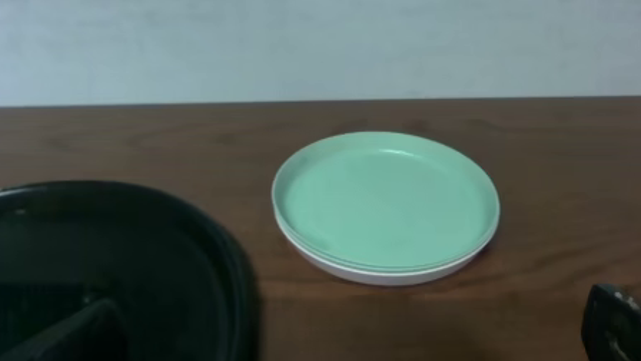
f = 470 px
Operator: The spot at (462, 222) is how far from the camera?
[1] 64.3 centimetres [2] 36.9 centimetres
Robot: 2
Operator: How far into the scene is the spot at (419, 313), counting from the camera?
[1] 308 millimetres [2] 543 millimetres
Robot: 1
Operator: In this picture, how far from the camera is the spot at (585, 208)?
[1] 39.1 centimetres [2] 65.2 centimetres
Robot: 1
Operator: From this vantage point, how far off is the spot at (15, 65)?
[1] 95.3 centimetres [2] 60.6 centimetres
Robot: 2
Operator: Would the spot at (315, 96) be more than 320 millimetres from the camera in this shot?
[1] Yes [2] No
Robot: 1
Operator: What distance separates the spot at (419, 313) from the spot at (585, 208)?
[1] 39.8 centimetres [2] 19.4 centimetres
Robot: 2
